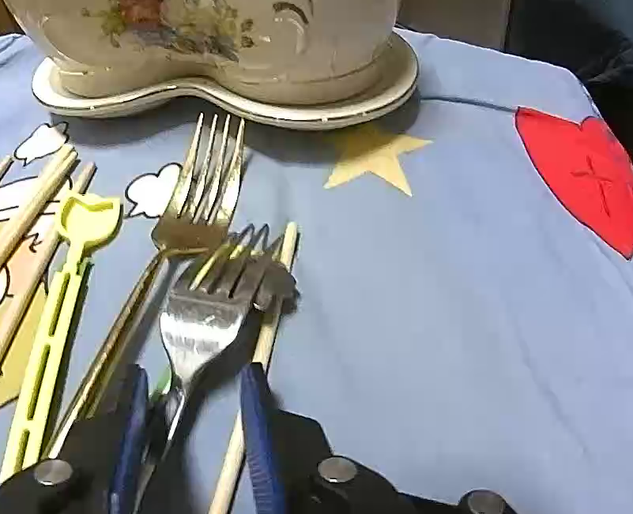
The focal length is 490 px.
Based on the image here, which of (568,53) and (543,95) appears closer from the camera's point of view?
(543,95)

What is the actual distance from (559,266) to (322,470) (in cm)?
12.5

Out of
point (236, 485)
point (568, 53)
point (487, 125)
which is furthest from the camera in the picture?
point (568, 53)

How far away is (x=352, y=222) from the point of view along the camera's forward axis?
0.576 feet

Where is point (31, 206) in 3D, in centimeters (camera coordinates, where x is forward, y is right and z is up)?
(17.7, -11.8, 2.2)

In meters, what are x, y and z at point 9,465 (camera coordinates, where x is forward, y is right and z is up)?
(0.111, -0.086, -0.062)

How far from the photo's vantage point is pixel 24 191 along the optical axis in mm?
189

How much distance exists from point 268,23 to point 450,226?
9.5 cm

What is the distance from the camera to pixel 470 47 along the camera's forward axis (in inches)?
9.92

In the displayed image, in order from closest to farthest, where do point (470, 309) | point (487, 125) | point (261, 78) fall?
1. point (470, 309)
2. point (261, 78)
3. point (487, 125)

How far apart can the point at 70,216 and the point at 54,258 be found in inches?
0.75

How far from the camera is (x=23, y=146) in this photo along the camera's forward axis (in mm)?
209

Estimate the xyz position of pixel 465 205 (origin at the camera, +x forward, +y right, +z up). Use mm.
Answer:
(181, 58, 19)

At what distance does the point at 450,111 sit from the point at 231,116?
101 millimetres

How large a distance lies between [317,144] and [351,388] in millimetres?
107

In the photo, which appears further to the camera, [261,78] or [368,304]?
[261,78]

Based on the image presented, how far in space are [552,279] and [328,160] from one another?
0.326ft

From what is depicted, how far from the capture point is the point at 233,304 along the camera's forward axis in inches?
5.29

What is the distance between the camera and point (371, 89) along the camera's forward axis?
0.629 ft

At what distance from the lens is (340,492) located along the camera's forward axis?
7.7cm

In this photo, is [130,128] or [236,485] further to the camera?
[130,128]

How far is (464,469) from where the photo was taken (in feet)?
0.397

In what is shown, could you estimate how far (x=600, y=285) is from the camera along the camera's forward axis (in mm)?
158
